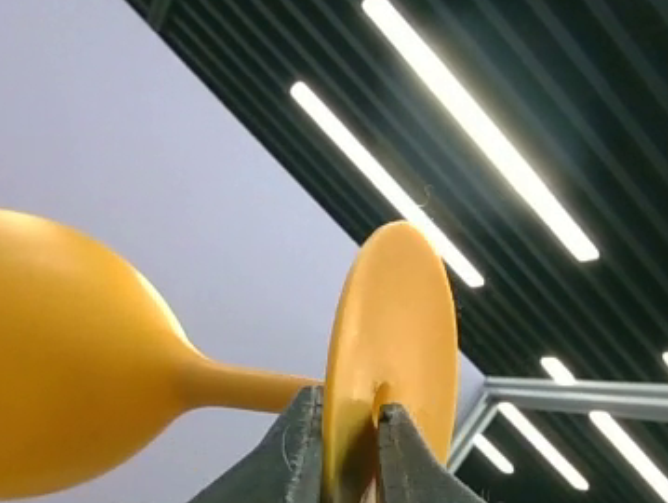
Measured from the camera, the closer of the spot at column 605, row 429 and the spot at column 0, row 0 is the spot at column 0, row 0.
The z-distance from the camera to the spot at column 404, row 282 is 15.4 centimeters.
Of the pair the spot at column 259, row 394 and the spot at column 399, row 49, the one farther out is the spot at column 399, row 49.
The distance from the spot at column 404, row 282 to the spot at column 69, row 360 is 7.7 centimeters.
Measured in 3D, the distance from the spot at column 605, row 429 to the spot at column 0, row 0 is 358.6 centimeters.
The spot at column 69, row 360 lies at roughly 16.2 centimeters from the camera.
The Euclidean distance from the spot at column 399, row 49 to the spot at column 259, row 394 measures 256.3 centimeters.
